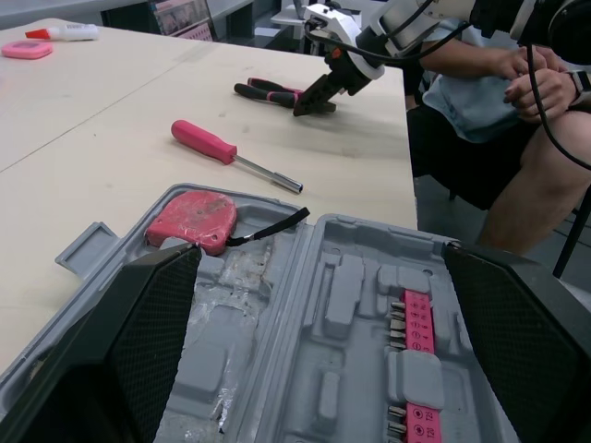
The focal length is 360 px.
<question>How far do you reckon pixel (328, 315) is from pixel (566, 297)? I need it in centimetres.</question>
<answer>Best guess: 16.7 cm.</answer>
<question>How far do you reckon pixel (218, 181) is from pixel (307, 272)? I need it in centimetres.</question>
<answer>Best guess: 16.7 cm.</answer>
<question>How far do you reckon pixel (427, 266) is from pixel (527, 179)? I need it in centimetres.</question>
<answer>Best guess: 70.6 cm.</answer>
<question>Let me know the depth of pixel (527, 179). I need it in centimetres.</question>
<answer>About 81.2 cm.</answer>
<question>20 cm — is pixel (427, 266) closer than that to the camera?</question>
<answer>no</answer>
